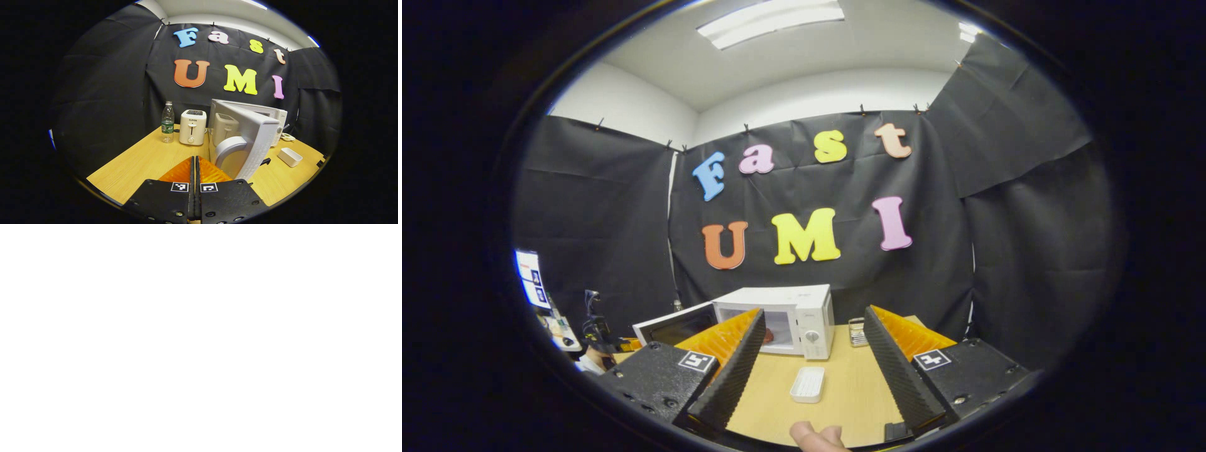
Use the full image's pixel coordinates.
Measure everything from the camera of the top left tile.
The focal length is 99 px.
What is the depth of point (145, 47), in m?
0.586
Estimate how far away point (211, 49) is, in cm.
76.1
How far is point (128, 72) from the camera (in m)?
0.540
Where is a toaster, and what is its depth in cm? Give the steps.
Pixel: (193, 131)
Edge pixels: (180, 127), (205, 128)
Apparent size = sqrt((205 - 180)**2 + (128 - 127)**2) = 25 px
True size ~ 11.4 cm
Depth = focal length * true size / apparent size = 99 * 11.4 / 25 = 45.1 cm
